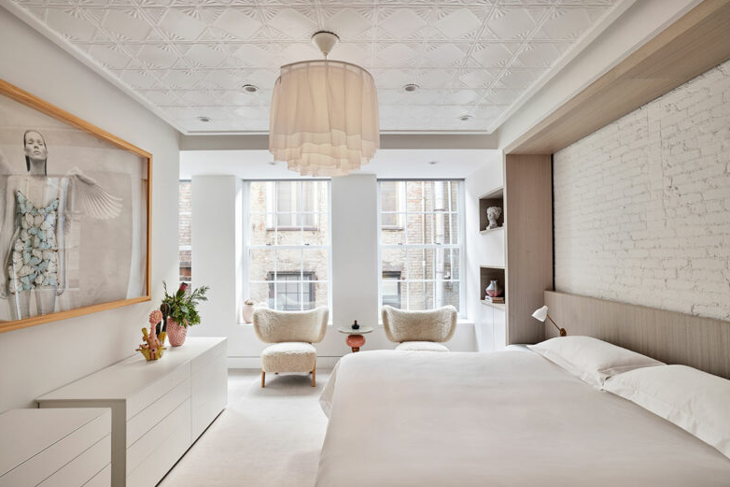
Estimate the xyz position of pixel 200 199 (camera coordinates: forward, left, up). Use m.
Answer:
(5.25, 2.14, 0.57)

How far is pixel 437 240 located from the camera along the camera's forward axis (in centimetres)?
573

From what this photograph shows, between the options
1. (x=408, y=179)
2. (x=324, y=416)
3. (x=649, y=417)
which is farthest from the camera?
(x=408, y=179)

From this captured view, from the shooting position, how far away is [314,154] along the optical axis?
2.27 metres

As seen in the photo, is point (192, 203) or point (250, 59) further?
point (192, 203)

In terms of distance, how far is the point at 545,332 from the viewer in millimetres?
3776

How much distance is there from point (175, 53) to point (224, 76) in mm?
370

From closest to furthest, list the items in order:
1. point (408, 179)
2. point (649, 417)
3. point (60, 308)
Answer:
point (649, 417)
point (60, 308)
point (408, 179)

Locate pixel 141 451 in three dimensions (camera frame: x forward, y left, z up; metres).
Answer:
(2.32, 1.28, -1.20)

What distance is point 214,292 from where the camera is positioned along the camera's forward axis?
524 cm

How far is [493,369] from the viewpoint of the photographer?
268cm

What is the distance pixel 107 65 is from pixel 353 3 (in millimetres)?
1725

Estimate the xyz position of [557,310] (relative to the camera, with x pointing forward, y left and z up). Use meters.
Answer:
(3.51, -1.69, -0.59)

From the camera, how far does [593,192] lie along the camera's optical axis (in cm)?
313

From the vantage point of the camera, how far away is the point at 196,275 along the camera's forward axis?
5.25 meters

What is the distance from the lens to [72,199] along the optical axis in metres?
2.38

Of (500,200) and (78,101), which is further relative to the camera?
(500,200)

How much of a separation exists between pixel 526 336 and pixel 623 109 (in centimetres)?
214

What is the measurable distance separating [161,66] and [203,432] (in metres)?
2.79

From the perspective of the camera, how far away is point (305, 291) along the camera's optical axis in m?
5.57

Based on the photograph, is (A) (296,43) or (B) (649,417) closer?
(B) (649,417)

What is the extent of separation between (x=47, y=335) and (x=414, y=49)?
2.64 meters

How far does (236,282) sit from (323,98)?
3804mm
